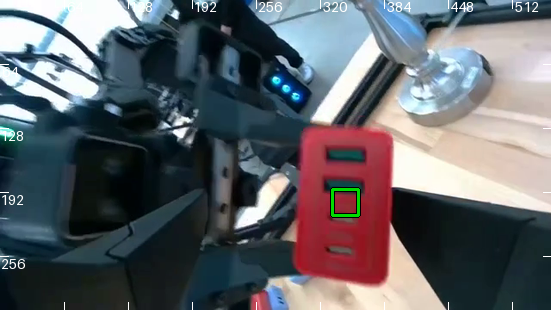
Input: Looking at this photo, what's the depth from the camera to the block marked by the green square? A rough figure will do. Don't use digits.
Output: nine centimetres
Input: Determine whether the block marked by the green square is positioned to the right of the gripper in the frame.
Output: yep
